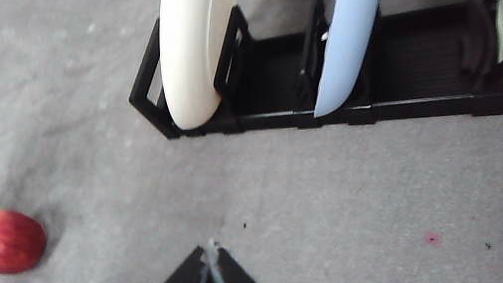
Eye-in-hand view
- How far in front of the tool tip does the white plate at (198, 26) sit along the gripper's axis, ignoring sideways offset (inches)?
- about 10.3 inches
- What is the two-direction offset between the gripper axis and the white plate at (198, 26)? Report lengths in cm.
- left by 1.2 centimeters, then up by 4.9 centimeters
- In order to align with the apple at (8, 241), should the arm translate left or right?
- left
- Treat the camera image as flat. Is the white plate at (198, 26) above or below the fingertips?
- above
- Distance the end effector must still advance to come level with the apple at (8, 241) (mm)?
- about 311 millimeters
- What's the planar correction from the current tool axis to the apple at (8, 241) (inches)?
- left by 8.7 inches, then down by 7.0 inches
